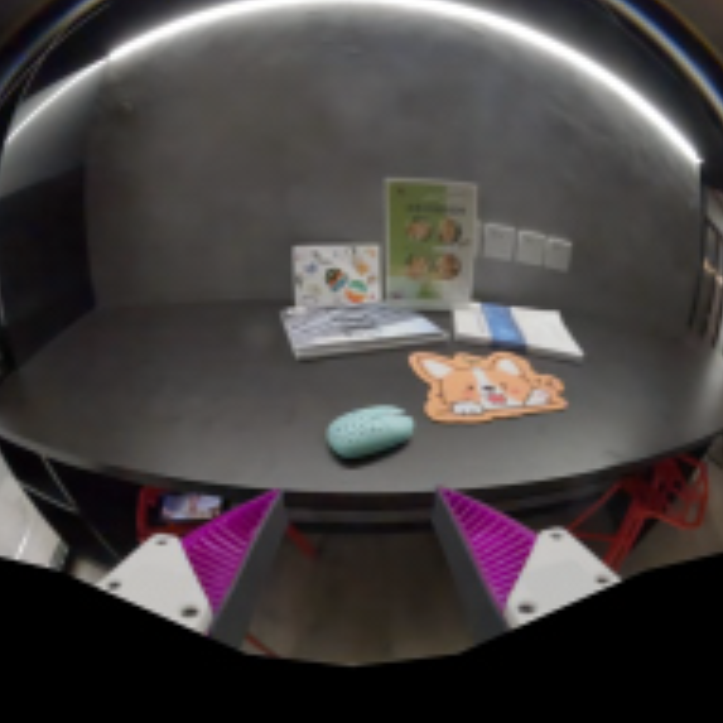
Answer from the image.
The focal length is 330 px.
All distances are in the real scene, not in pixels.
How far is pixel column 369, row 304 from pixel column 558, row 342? That's roughly 45.6 cm.
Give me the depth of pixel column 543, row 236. Approximately 77.6 cm.
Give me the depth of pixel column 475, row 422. Pixel column 475, row 422 sits about 42.6 cm away.
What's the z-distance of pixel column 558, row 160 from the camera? I'd estimate 67.0 cm.
